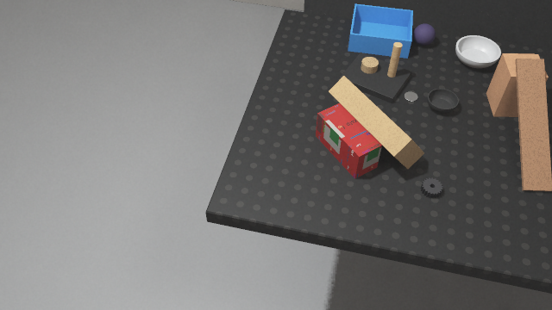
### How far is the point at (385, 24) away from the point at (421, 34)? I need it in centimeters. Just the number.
9.6

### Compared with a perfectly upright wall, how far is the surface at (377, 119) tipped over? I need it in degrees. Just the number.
54

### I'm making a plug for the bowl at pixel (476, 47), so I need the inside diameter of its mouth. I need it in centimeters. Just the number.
7.6

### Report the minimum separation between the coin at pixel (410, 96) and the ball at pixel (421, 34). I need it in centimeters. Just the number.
13.0

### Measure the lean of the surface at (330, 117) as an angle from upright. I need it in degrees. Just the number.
90

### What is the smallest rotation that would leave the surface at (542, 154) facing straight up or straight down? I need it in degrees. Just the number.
30

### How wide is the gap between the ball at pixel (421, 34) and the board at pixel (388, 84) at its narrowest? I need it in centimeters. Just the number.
8.4

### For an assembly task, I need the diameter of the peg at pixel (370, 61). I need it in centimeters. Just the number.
3.1

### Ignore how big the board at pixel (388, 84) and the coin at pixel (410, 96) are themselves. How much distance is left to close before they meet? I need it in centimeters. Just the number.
1.0

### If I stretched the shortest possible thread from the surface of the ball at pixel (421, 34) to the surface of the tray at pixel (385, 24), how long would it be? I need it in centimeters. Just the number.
0.6

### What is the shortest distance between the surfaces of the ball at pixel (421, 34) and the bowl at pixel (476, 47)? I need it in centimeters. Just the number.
4.4

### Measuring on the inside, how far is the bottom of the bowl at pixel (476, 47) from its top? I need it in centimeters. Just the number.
2.2

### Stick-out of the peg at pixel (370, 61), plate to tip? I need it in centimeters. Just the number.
1.6

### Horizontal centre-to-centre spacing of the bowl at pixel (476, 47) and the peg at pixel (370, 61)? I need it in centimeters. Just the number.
21.4

